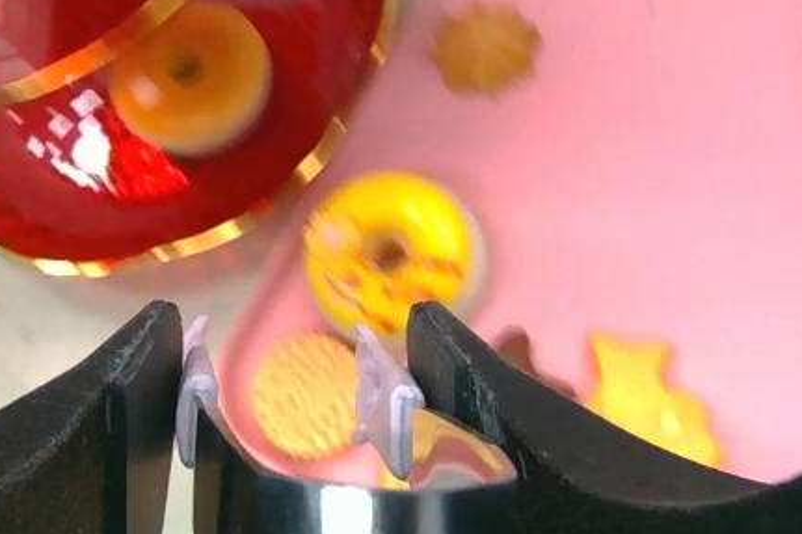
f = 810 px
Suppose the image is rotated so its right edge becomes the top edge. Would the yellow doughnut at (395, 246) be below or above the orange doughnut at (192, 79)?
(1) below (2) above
2
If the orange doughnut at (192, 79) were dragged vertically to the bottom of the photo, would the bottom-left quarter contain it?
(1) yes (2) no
1
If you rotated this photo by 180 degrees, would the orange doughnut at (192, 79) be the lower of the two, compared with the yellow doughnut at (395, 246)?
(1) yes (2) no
1
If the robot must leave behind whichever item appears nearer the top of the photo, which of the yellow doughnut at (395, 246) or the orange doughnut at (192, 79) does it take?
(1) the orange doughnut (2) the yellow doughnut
2
